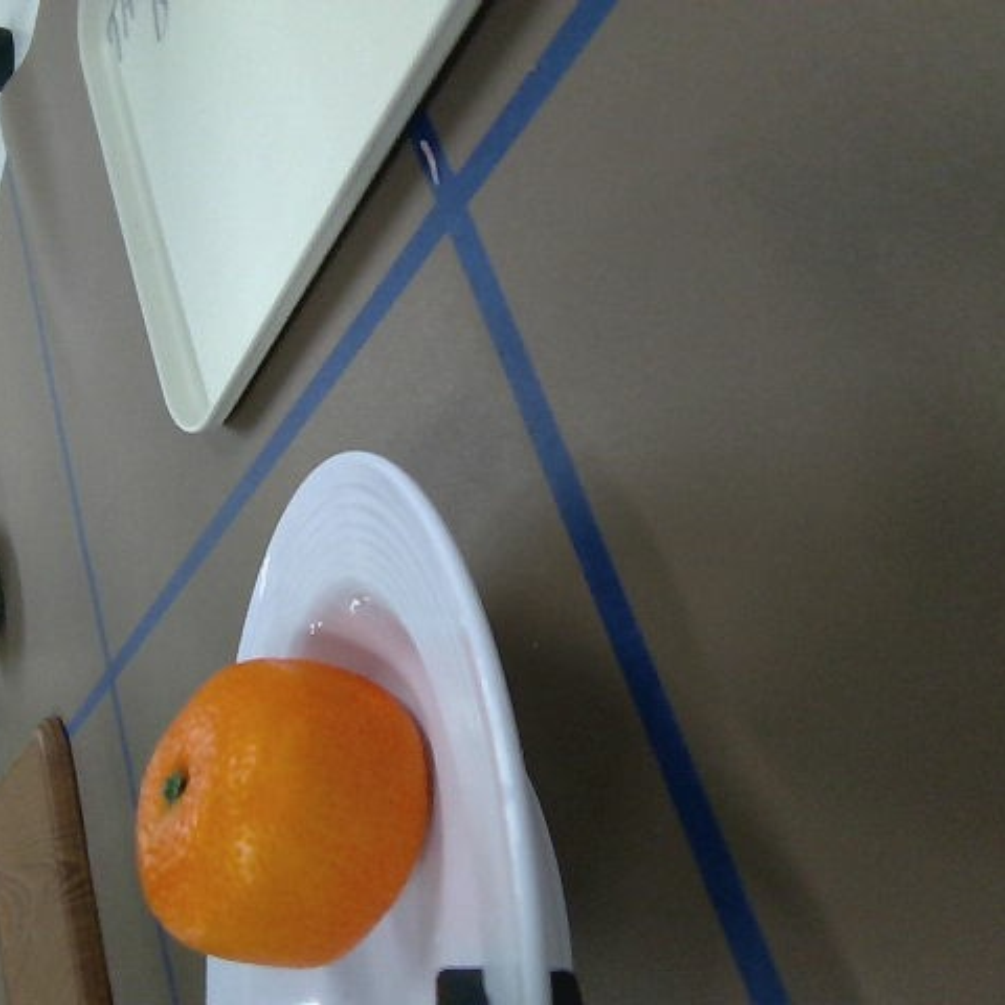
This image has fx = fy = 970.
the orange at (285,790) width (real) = 63 millimeters
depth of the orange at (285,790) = 189 millimeters
